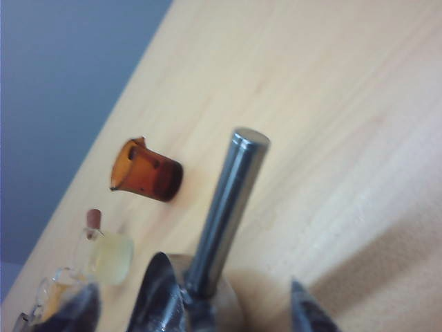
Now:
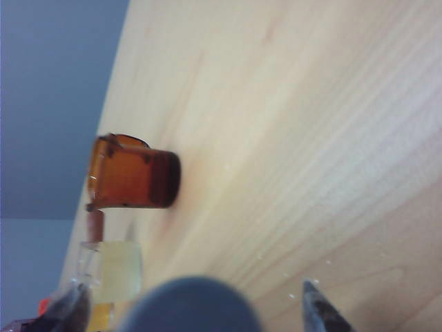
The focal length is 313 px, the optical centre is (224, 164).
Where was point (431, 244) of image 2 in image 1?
[329, 178]
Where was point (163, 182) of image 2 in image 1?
[168, 180]
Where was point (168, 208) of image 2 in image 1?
[167, 202]
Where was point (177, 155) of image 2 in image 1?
[180, 164]
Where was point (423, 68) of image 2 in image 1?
[331, 107]
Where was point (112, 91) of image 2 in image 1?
[110, 127]
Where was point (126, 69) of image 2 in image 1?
[131, 110]
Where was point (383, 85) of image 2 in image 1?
[315, 114]
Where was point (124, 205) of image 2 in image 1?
[138, 192]
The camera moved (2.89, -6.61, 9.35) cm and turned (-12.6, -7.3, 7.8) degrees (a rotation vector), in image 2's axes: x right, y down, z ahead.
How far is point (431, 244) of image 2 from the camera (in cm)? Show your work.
Same point in image 1: (329, 178)
Lens distortion: small
Without the rotation = (329, 178) rotated by (12.6, 7.3, -7.8) degrees = (374, 89)
Disparity in y = 89 - 244 = -155 px
Pixels from centre = 89 - 164 = -75 px
Depth = (focal length * move down - pixels from centre * move ahead) / disparity = (313 * (-6.61) - (-75) * 9.35) / (-155) = (-2068.93 - (-701.25)) / (-155) = -1367.68 / (-155) = 8.8 cm
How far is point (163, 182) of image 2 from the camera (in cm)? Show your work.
Same point in image 1: (168, 180)
Lens distortion: small
Without the rotation = (168, 180) rotated by (12.6, 7.3, -7.8) degrees = (206, 116)
Disparity in y = 116 - 182 = -66 px
Pixels from centre = 116 - 164 = -48 px
Depth = (focal length * move down - pixels from centre * move ahead) / disparity = (313 * (-6.61) - (-48) * 9.35) / (-66) = (-2068.93 - (-448.8)) / (-66) = -1620.13 / (-66) = 24.5 cm
